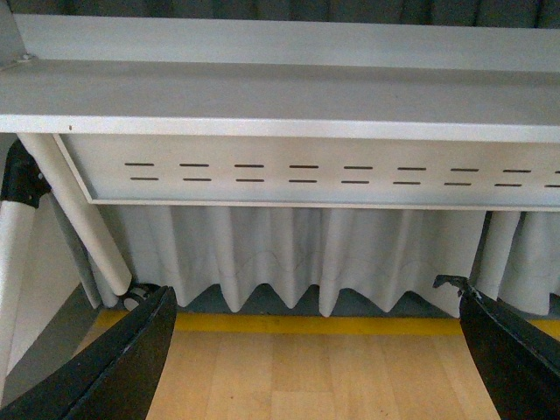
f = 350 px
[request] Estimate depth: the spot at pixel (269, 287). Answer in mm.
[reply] Its depth is about 825 mm.
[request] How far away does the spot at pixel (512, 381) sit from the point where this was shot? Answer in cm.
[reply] Approximately 7.9 cm.
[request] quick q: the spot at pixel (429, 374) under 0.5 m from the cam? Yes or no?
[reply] no
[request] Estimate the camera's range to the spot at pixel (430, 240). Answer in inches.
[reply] Approximately 29.9 in.
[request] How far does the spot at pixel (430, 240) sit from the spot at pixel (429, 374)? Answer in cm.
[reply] I get 28.0 cm.
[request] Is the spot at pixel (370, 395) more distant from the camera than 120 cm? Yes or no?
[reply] no
